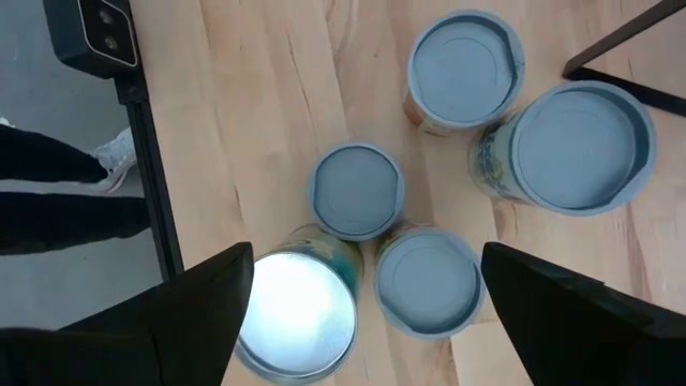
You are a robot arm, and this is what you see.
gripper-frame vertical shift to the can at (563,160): up 1 cm
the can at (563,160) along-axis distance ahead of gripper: 7 cm
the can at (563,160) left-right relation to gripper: right
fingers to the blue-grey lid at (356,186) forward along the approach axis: 12 cm
